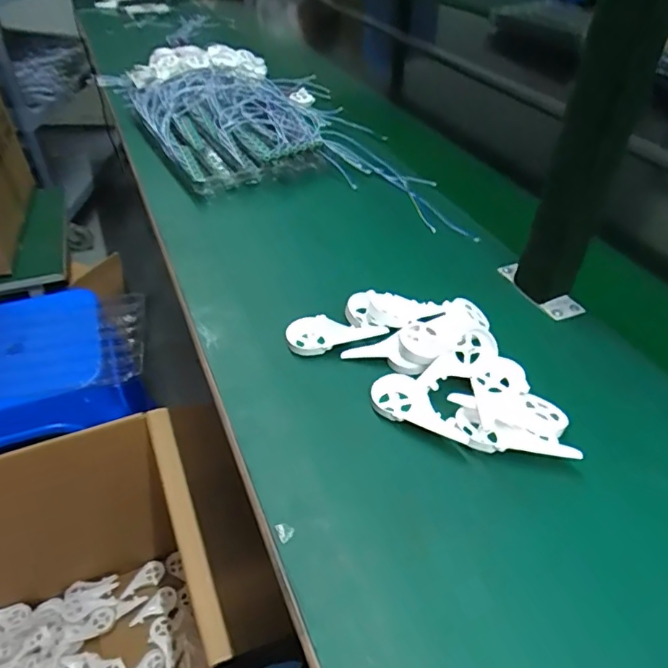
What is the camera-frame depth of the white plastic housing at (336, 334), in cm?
52.8
